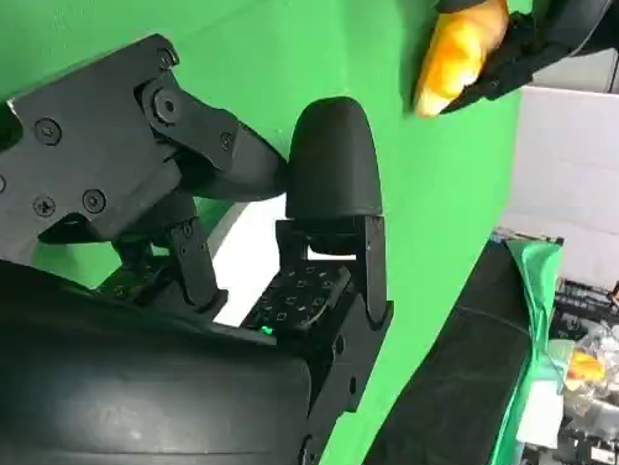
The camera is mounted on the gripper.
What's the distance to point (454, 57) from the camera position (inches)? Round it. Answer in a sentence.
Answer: The range from the camera to point (454, 57) is 14 in.
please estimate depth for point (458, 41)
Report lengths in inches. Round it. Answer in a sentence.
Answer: Seen from the camera, point (458, 41) lies at a depth of 14 in.
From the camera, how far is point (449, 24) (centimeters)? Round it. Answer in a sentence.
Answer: From the lens, point (449, 24) is about 36 cm away.
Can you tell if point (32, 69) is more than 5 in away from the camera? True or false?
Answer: true
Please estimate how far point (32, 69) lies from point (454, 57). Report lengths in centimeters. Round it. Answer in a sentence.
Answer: The direct distance between point (32, 69) and point (454, 57) works out to 29 cm.
